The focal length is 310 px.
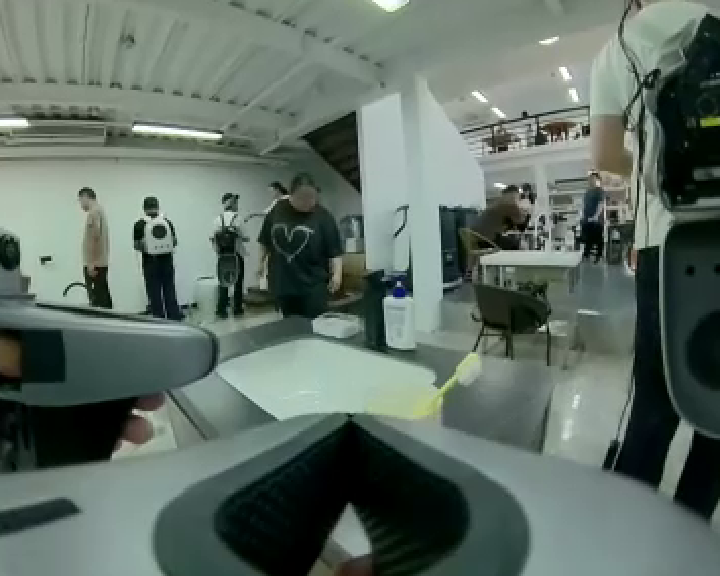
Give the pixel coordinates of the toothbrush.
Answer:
[458, 375]

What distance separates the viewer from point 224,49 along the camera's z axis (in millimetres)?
1629

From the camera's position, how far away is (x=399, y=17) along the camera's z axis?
1.566 metres

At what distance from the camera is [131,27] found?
3.936 feet

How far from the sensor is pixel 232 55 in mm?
1716

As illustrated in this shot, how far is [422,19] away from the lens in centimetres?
159.9

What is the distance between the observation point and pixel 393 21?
1604mm
